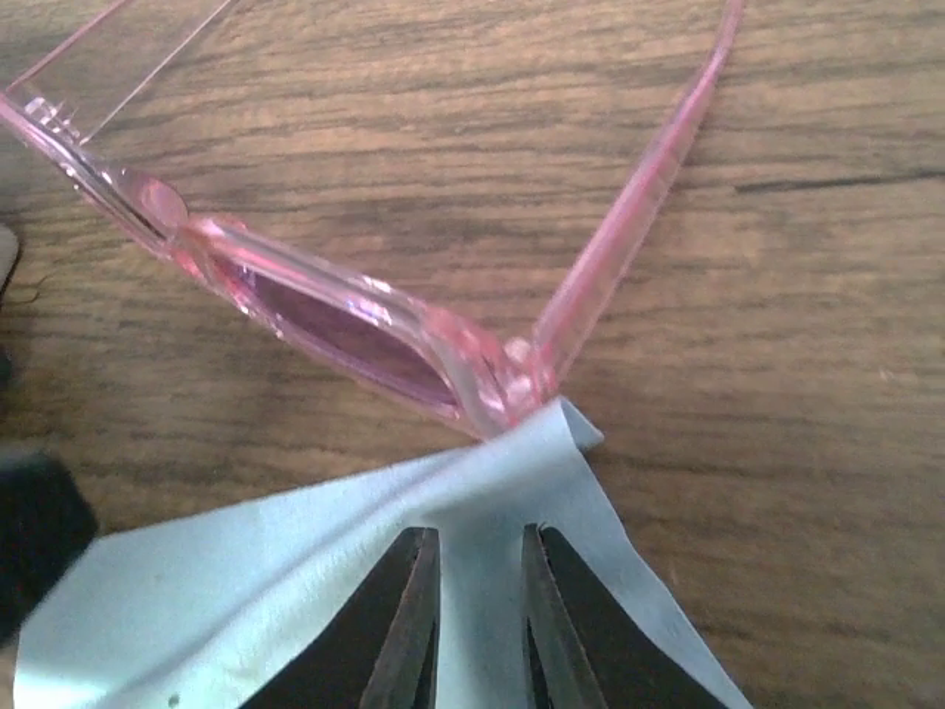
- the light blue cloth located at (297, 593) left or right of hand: left
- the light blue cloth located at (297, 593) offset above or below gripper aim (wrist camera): down by 1.4 cm
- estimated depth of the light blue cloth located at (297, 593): 10.7 cm
